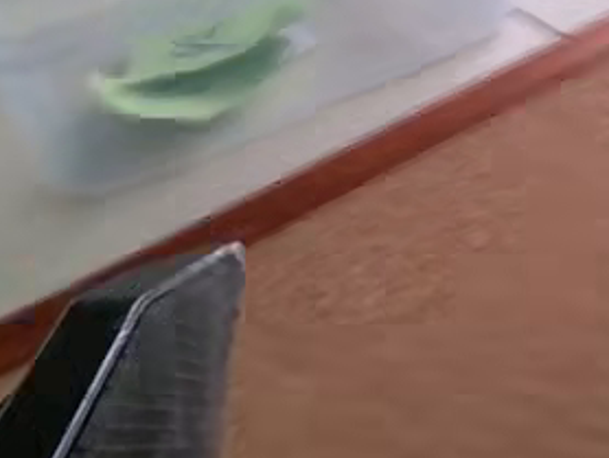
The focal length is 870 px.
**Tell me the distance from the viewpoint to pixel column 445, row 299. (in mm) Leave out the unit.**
225

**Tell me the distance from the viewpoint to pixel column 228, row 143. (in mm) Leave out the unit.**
301

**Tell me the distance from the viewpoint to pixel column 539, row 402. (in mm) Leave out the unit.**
196

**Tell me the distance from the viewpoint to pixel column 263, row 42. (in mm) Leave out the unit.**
297

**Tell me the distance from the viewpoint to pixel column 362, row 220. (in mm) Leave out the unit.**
256

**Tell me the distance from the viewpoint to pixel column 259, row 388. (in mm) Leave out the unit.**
216

